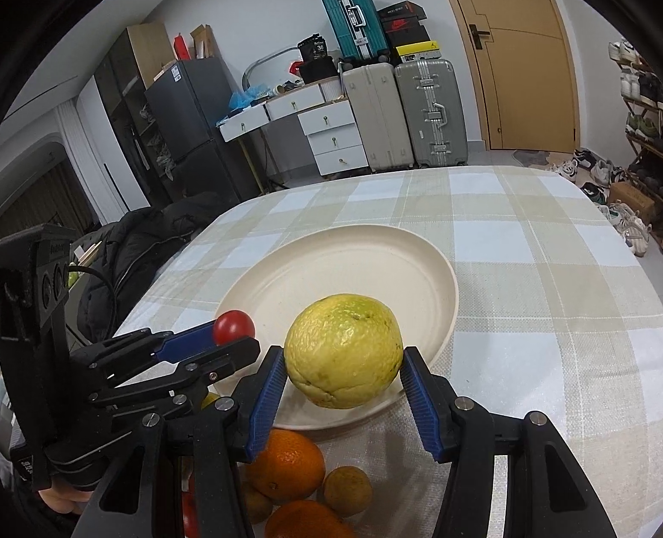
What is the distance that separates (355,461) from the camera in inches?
4.76

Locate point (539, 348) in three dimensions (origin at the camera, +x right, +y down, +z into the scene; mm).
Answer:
(142, 51, 132)

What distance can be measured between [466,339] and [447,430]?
11.5cm

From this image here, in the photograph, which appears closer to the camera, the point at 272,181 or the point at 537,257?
the point at 537,257

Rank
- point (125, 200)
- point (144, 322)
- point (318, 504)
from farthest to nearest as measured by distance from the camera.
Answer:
1. point (125, 200)
2. point (144, 322)
3. point (318, 504)

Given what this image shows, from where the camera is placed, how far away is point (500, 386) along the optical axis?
0.410 feet

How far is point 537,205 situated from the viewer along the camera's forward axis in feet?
0.84

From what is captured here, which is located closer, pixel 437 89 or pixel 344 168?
pixel 437 89

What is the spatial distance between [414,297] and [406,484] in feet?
0.46

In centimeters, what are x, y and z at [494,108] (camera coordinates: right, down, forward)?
(161.5, -168.4, 190.9)

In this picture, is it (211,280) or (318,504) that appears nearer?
(318,504)

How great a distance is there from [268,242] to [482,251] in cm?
28.5

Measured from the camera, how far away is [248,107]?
1944 mm

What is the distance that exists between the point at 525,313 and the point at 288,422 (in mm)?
186

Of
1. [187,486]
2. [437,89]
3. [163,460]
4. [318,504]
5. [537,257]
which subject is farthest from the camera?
[437,89]

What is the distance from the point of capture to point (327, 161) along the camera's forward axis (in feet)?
6.93

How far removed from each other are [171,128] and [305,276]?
278.7 centimetres

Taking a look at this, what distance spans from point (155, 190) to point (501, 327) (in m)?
3.54

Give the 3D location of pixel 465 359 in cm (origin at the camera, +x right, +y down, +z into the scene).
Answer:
(8.8, 5.9, 15.0)

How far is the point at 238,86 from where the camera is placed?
6.861 feet

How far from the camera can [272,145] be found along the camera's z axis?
8.487 ft

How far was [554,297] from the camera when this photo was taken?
15.5 centimetres

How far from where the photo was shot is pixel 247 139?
244.6 centimetres
